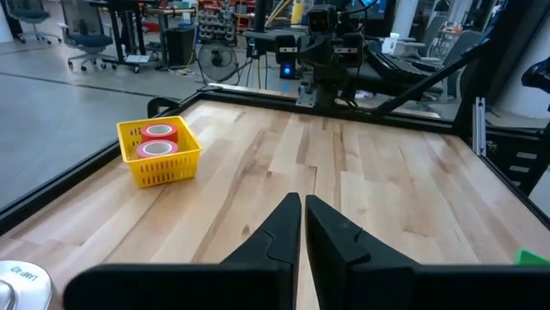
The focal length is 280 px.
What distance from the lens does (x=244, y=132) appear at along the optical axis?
60.1 centimetres

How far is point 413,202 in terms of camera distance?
426 millimetres

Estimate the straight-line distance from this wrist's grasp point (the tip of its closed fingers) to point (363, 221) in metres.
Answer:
0.306

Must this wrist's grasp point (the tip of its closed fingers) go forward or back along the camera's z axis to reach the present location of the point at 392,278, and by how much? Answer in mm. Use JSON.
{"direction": "back", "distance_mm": 68}

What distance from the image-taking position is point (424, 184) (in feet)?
1.545

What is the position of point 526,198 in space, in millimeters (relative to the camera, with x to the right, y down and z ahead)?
(407, 66, 450)

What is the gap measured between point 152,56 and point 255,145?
4.200m

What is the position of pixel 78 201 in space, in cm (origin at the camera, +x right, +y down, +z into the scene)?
(-28.4, 6.2, 39.4)

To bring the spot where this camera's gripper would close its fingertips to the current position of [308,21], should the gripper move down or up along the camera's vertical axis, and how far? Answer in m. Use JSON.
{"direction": "up", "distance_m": 0.284}

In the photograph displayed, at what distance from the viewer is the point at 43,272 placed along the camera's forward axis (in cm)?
27.3

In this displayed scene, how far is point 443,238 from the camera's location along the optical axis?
366 millimetres

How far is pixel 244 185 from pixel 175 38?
3.932m

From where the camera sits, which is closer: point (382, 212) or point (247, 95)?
point (382, 212)

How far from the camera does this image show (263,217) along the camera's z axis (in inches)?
15.15

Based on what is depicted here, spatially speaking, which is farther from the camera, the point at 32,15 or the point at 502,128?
the point at 32,15

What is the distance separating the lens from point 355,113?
0.704 metres

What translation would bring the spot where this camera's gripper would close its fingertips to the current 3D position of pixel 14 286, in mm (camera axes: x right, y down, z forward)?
(-245, 96, 138)

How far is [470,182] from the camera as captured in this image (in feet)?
1.579

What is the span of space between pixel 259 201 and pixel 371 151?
268 millimetres

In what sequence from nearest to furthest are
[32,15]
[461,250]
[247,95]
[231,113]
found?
1. [461,250]
2. [231,113]
3. [247,95]
4. [32,15]

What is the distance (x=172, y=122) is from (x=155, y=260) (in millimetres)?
275

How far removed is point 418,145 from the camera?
0.590 meters

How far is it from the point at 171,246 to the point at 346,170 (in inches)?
12.11

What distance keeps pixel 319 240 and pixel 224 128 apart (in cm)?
55.4

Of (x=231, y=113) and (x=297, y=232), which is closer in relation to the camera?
(x=297, y=232)

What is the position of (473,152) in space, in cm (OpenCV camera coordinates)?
(41.3, -1.0, 57.9)

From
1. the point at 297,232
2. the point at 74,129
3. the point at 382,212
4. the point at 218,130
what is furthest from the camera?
the point at 74,129
